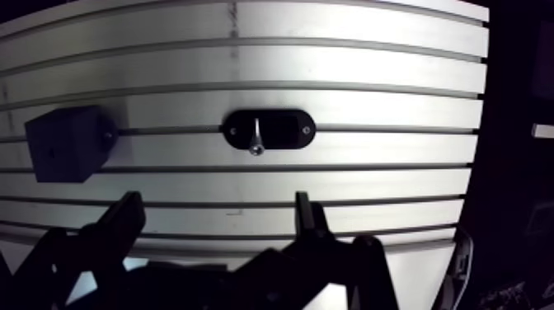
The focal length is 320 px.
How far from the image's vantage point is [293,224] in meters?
0.411

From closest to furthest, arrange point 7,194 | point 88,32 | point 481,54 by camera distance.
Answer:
point 88,32 → point 481,54 → point 7,194

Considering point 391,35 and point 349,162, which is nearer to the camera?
point 391,35

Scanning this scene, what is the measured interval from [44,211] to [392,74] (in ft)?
1.746

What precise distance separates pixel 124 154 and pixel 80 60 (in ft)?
0.444

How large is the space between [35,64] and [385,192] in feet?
1.659

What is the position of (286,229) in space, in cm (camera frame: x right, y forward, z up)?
(1.7, 41.3, -8.7)

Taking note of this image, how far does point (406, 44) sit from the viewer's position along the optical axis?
0.333 metres

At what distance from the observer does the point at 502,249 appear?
5.483ft

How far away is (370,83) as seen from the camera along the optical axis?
0.353 m

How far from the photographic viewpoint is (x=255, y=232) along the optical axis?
0.413 metres

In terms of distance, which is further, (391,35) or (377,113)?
(377,113)

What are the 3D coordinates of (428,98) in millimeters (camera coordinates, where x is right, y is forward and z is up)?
(193, 356, 81)

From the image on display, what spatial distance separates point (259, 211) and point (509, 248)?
214.7 cm

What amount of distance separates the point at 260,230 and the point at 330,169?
121 millimetres

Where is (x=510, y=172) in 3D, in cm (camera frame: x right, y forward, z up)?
(138.4, 146.4, -5.3)

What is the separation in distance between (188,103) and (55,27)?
0.701 ft

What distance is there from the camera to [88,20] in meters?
0.306

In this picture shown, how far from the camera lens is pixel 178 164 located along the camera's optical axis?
37.6 cm

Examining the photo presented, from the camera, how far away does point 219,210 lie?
1.315 ft

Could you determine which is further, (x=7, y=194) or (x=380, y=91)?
(x=7, y=194)

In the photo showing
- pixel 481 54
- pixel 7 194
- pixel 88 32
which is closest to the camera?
pixel 88 32

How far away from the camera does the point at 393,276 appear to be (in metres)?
0.438
